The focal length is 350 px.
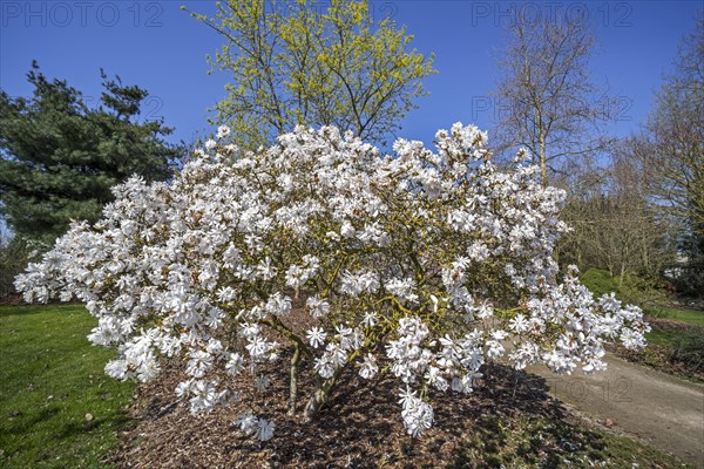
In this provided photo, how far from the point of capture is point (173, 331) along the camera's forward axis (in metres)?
3.50

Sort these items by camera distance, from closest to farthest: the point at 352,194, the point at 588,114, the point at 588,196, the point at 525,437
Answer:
the point at 352,194
the point at 525,437
the point at 588,114
the point at 588,196

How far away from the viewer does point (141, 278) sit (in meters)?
3.87

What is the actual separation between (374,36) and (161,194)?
11451 mm

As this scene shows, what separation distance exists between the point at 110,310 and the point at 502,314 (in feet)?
14.6

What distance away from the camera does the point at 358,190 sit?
14.0ft

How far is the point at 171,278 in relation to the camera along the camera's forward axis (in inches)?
128

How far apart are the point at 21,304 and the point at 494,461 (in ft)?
69.8

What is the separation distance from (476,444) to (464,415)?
2.35 ft

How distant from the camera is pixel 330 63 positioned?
12734 millimetres

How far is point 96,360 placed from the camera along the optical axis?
7.99 metres

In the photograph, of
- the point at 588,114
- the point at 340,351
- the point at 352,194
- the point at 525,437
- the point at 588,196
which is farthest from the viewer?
the point at 588,196

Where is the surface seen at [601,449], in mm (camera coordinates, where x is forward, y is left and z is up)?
(4984, -3526, -3045)

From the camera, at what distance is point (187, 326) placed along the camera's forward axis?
3.24m

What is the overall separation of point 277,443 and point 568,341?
3.64m

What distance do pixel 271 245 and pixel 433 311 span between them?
2051 mm

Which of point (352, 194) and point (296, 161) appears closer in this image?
point (352, 194)

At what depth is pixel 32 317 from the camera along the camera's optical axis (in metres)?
12.5

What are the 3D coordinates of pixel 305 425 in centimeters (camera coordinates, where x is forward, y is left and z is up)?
(492, 65, -266)

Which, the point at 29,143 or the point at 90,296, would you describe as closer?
the point at 90,296

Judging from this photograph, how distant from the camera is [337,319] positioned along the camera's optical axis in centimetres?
423

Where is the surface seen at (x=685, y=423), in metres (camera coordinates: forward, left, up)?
(6.16, -5.84, -3.31)

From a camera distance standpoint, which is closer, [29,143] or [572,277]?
[572,277]
